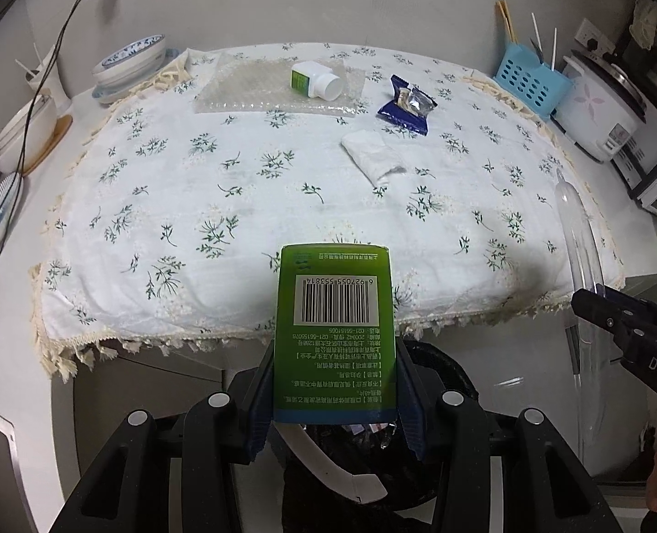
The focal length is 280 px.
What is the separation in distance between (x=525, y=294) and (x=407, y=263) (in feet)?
0.474

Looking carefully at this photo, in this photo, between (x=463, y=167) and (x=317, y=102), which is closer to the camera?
(x=463, y=167)

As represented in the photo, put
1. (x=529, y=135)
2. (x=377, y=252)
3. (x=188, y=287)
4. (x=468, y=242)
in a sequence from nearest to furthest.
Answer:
1. (x=377, y=252)
2. (x=188, y=287)
3. (x=468, y=242)
4. (x=529, y=135)

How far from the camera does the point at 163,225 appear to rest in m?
0.239

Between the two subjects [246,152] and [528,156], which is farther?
[528,156]

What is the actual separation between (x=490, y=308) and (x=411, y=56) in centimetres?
53.9

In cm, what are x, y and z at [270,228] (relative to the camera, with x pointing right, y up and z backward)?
(-5.1, 3.4, -24.5)

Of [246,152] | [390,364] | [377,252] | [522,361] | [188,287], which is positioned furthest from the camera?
[522,361]

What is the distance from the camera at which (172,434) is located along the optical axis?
62mm

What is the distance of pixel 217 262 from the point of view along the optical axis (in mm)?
226

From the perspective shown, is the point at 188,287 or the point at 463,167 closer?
the point at 188,287

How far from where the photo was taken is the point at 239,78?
365mm

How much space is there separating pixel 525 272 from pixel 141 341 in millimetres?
411

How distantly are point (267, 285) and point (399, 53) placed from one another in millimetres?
570

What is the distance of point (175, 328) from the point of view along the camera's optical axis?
222 millimetres

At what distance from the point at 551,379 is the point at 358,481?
1.512 meters

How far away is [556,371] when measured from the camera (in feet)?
3.350

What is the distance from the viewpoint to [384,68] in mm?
419

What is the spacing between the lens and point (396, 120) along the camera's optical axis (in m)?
0.323

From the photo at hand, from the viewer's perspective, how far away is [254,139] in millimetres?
298

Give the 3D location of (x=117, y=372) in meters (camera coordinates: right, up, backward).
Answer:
(-0.319, -0.153, -0.314)

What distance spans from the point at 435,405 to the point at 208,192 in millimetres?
266

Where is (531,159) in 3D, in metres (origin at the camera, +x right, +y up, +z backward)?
(0.325, 0.178, -0.346)
